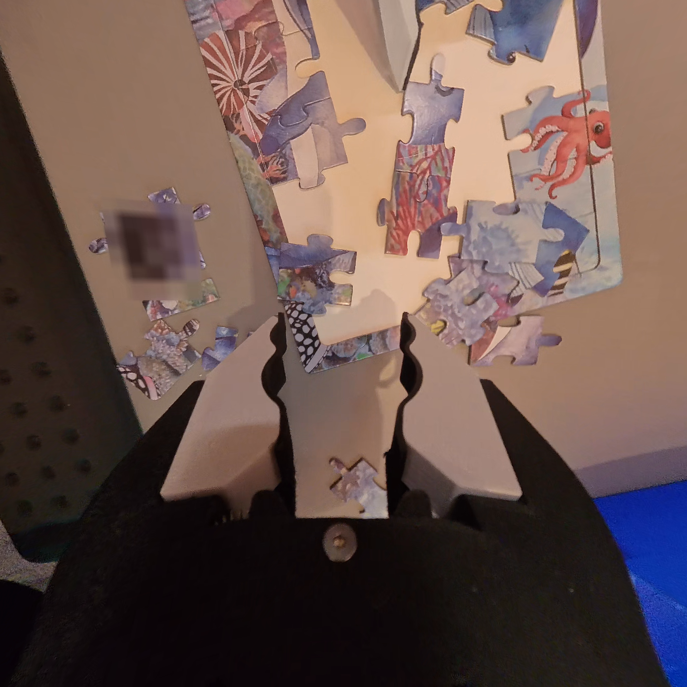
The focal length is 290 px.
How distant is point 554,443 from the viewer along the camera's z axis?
0.21m

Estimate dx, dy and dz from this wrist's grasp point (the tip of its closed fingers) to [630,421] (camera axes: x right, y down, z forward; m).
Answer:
(0.208, 0.071, 0.057)

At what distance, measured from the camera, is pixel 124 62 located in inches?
6.17

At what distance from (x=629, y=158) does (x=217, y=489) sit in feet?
0.89

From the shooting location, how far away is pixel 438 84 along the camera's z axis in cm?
16.4

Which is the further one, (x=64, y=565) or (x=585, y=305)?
(x=585, y=305)

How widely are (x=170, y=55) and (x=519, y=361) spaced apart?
0.907ft

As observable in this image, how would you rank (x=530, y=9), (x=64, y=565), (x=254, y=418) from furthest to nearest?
1. (x=530, y=9)
2. (x=254, y=418)
3. (x=64, y=565)

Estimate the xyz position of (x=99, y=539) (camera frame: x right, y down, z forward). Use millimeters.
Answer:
(-45, 36, 53)

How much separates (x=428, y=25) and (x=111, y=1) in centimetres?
16.9

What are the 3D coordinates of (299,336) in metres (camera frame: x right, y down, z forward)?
(-0.029, -0.005, 0.190)

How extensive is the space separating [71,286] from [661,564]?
37.5 centimetres

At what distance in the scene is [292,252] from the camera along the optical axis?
178 mm

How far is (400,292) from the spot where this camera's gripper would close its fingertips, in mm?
54

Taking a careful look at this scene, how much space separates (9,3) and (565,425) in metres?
0.41

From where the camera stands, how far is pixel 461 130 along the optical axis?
0.17 metres

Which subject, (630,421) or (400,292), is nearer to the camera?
(400,292)

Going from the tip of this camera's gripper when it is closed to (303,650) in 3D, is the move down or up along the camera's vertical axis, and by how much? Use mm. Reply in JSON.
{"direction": "down", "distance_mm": 56}

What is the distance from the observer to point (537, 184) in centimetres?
17.6

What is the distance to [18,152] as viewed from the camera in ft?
0.51

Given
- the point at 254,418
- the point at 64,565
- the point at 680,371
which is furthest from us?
the point at 680,371

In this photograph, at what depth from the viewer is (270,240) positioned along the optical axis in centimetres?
17.8

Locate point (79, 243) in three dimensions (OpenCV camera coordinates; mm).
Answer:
(-159, -60, 174)

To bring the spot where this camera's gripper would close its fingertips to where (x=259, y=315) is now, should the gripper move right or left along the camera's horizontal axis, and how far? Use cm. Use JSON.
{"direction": "left", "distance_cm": 5.5}

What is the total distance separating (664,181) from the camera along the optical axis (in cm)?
17.8

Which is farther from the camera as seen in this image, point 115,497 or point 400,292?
point 400,292

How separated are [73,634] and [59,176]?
225 millimetres
